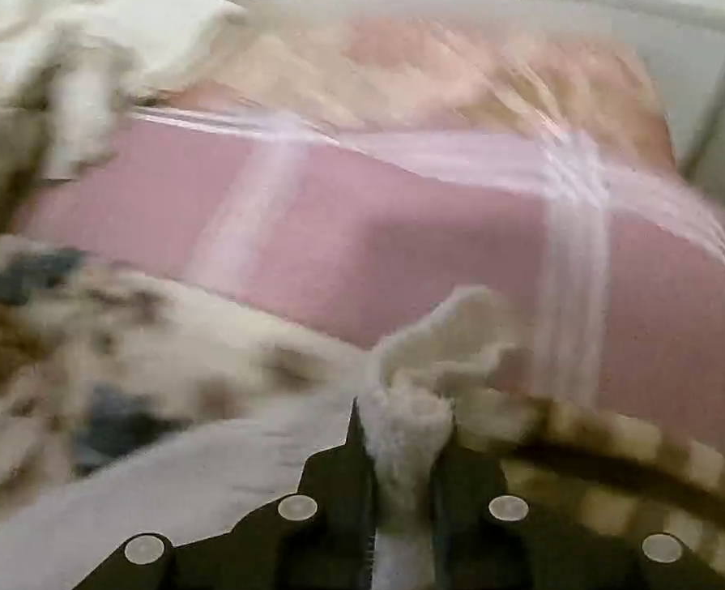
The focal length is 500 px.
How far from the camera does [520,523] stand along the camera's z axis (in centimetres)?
6.8

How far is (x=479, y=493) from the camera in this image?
0.259 ft

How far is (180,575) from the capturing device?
0.057 metres

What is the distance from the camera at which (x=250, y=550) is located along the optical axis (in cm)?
6.1
